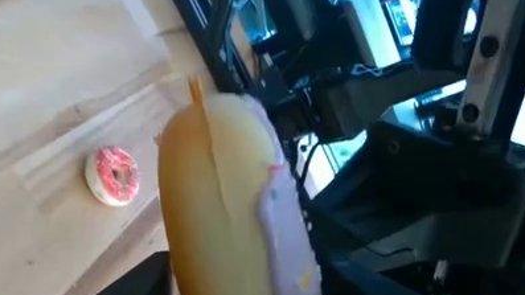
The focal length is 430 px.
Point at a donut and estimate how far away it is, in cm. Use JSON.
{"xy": [236, 234], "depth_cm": 8.6}
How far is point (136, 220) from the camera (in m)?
0.363
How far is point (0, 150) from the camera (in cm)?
27.5
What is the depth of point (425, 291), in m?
0.166
